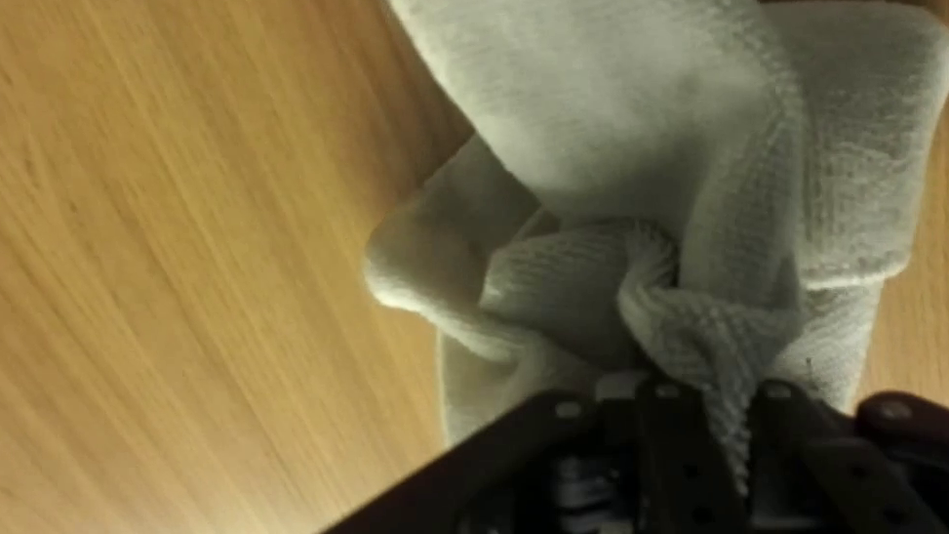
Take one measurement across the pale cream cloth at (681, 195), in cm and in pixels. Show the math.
Actual span: about 11.5 cm
Edges: (420, 195), (921, 195)
Apparent span = 921 - 420 = 501 px
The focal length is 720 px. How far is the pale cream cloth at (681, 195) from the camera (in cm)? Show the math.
Distance from the camera = focal length * actual span / apparent span = 720 * 11.5 / 501 = 16.5 cm
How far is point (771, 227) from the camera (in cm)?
13.7
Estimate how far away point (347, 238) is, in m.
0.202
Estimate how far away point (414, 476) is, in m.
0.103
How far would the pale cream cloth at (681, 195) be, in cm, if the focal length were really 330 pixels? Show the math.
Distance from the camera = focal length * actual span / apparent span = 330 * 11.5 / 501 = 7.6 cm
